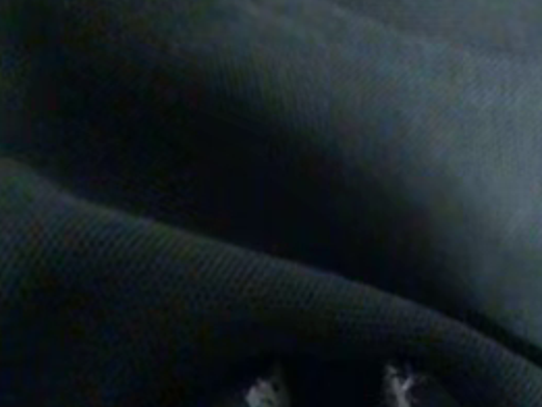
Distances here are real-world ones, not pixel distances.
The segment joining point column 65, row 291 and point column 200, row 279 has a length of 1.9 cm.
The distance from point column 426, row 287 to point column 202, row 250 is 3.9 cm.
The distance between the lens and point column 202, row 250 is 10.3 cm.
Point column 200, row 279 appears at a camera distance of 10.1 cm.
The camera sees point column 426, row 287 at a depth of 11.5 cm.
